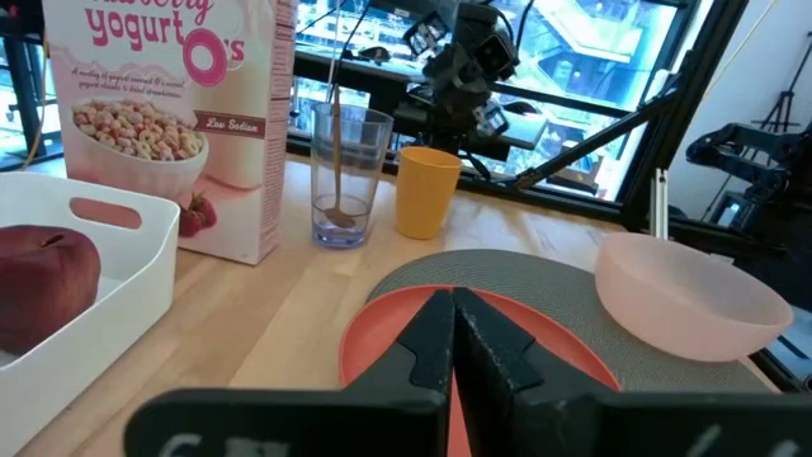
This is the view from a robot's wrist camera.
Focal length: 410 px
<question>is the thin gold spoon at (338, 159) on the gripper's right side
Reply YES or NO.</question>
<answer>NO.</answer>
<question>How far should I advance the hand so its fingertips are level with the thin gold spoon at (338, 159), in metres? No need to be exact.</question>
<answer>0.32m.</answer>
